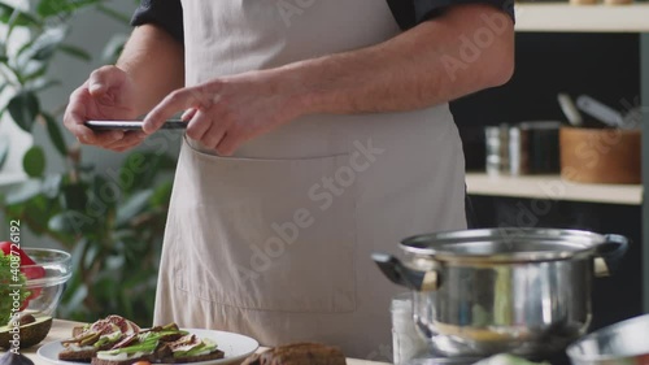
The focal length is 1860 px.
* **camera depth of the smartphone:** 2.5 m
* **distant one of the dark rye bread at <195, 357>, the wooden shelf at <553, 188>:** The wooden shelf
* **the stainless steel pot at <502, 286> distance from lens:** 2.2 m
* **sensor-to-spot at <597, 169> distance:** 3.9 m
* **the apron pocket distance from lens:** 2.7 m
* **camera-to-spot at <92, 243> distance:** 4.5 m
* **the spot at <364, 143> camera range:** 2.7 m
